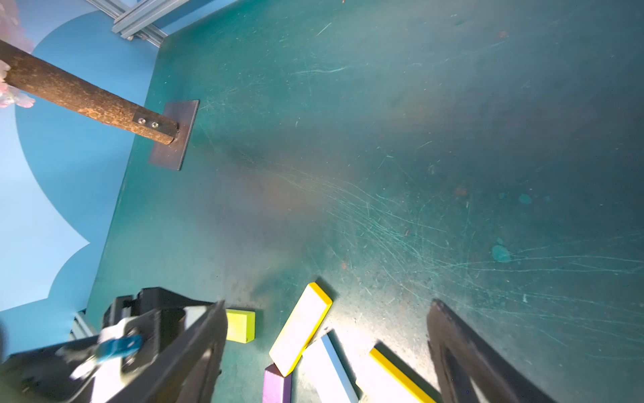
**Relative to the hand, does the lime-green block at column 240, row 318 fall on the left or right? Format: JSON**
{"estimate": "left"}

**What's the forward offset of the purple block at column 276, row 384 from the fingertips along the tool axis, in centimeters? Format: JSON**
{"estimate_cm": 7.2}

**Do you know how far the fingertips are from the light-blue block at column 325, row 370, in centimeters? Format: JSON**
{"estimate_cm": 17.7}

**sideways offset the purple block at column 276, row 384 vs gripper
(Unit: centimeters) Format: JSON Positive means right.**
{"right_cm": -5.1}

